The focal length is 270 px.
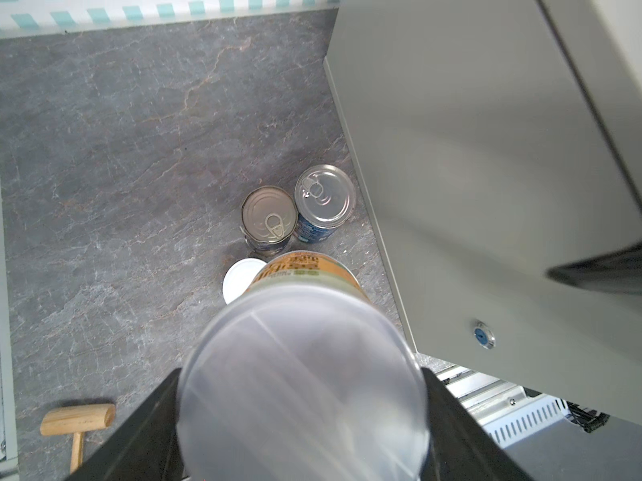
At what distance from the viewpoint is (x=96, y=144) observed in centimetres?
41.3

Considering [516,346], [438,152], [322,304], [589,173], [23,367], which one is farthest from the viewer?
[23,367]

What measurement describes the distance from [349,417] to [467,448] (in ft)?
0.10

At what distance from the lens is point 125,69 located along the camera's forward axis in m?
0.45

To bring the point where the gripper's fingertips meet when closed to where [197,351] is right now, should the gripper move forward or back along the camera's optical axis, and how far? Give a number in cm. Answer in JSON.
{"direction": "back", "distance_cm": 2.0}

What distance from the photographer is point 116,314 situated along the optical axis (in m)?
0.38

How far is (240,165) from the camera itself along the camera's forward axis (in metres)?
0.46

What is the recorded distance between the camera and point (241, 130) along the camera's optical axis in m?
0.47

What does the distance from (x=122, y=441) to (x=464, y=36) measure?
32.9 cm

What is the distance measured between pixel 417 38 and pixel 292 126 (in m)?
0.26

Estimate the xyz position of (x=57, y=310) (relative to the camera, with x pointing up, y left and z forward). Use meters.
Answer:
(-0.094, 0.379, 0.360)

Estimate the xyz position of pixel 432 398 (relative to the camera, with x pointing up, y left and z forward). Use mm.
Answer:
(-43, -32, 83)

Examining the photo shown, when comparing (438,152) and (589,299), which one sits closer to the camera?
(589,299)

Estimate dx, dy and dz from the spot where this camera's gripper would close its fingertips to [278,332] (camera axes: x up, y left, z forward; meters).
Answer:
(0.024, 0.004, -0.018)

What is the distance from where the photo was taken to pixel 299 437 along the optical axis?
0.08 metres

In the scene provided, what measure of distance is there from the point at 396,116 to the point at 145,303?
0.44m

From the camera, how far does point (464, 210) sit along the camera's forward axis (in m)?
0.29

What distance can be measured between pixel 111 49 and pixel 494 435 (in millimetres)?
902

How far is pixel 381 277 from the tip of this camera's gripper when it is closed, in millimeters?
400

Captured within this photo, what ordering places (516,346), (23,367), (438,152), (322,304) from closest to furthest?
(322,304), (516,346), (438,152), (23,367)

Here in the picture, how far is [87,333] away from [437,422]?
1.543ft

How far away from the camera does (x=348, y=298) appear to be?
0.08 meters

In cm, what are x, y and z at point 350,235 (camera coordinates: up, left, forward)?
(0.9, -5.1, 48.2)

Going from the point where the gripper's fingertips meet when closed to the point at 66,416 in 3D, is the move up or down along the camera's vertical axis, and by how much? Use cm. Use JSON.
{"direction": "down", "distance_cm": 16.1}

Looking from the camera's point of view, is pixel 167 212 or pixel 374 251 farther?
pixel 374 251

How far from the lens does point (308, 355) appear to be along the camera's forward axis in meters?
0.08

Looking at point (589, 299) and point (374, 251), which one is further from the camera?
point (374, 251)
